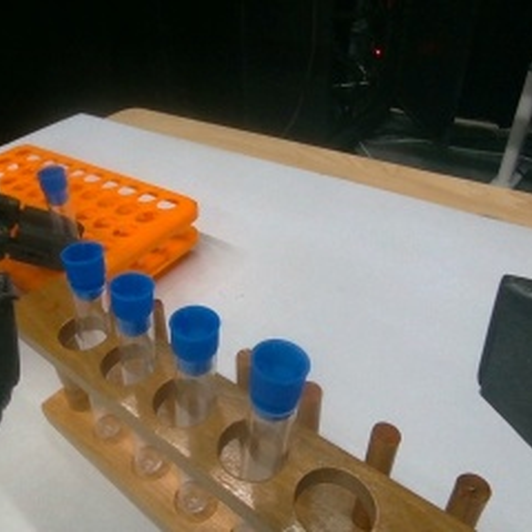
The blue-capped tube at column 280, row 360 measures 1.3 centimeters across.
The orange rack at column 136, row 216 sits 36.0 centimeters from the camera.
